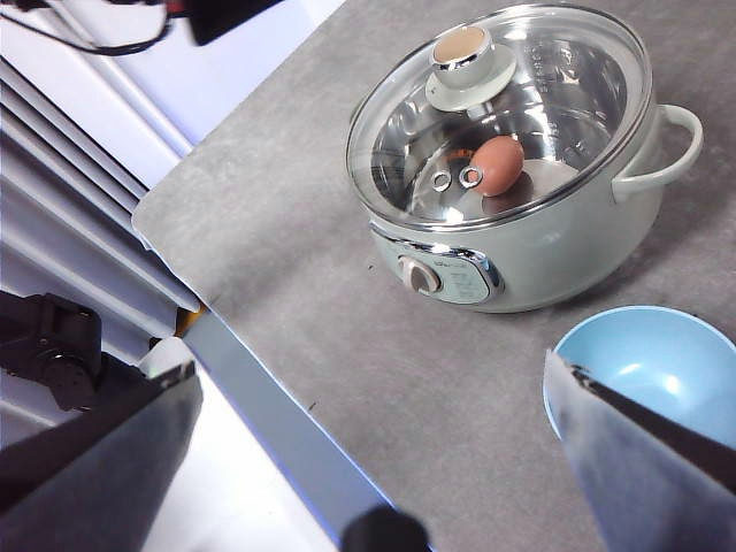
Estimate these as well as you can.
What's the camera depth reading for the surface at (395, 382)? Round it. 46 cm, roughly.
Depth reading at the egg near (497, 163)? Round it. That's 44 cm.
Would the plate near (643, 368) be farther from the viewpoint than the steamer near (519, 183)? no
Which of the grey table near (346, 344) or the surface at (706, 202) is the shorter distance from the camera? I'd say the surface at (706, 202).
